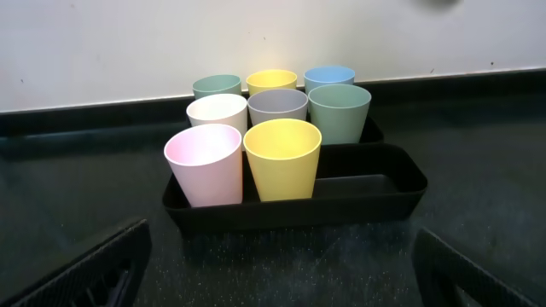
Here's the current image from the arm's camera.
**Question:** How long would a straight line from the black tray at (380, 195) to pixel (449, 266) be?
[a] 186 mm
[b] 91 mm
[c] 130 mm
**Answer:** a

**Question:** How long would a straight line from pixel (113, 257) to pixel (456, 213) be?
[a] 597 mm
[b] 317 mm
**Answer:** b

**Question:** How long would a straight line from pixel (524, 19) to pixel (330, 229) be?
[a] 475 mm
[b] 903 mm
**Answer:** a

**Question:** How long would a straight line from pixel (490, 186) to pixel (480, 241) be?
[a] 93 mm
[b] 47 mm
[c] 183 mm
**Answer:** a

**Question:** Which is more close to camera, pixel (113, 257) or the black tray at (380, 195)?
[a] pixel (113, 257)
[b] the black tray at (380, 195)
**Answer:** a

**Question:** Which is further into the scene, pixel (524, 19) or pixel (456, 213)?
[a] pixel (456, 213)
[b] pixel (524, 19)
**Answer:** b

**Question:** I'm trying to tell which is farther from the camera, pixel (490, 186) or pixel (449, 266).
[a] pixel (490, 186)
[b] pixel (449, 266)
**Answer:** a

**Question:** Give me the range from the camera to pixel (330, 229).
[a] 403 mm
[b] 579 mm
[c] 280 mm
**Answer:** c

